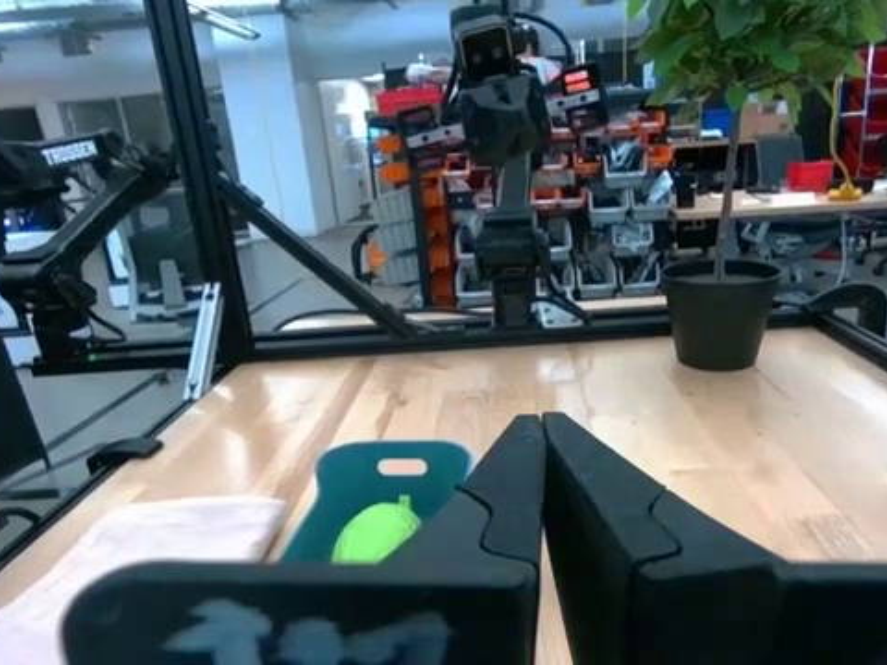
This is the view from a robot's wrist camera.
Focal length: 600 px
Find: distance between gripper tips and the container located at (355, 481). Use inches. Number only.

12.3

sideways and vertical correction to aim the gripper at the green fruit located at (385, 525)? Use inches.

left by 2.5, down by 6.4

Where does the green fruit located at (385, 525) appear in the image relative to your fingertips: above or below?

below

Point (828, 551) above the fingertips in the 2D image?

no

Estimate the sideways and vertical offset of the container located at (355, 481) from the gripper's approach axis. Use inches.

left by 3.7, down by 6.9

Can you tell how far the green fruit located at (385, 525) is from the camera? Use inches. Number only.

13.2

